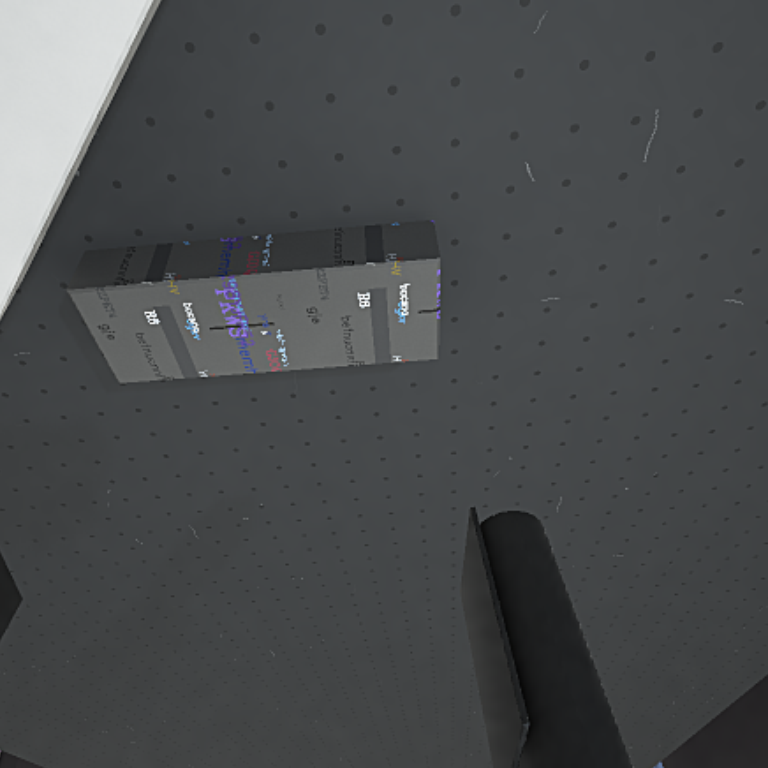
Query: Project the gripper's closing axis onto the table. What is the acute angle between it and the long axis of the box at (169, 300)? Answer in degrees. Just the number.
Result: 5
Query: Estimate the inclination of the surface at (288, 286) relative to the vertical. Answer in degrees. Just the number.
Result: 90
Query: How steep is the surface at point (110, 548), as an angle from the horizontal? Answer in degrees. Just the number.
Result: 0
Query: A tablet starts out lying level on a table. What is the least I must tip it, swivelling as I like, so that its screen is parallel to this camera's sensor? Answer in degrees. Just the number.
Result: 47
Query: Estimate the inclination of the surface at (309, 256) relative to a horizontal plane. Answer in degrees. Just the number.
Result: 90
